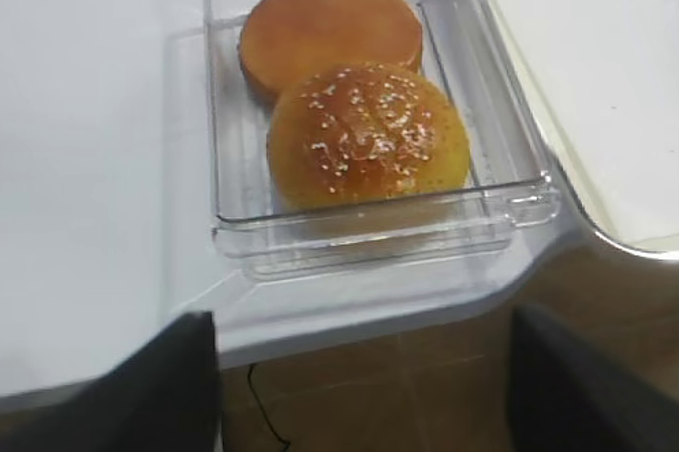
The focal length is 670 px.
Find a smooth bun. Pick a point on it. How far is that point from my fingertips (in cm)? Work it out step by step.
Where the fingertips would meet: at (360, 382), depth ≈ 12.1 cm
Smooth bun: at (329, 34), depth ≈ 34.5 cm
Forward = object depth − fingertip depth = 34.5 − 12.1 = 22.4 cm
Right of the fingertips ≈ -1.4 cm
Down from the fingertips ≈ -12.8 cm
Total distance = √(forward² + right² + down²) = √(22.4² + (-1.4)² + (-12.8)²) = 25.8 cm
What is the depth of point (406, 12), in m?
0.353
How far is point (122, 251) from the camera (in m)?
0.305
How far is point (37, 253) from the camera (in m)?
0.307
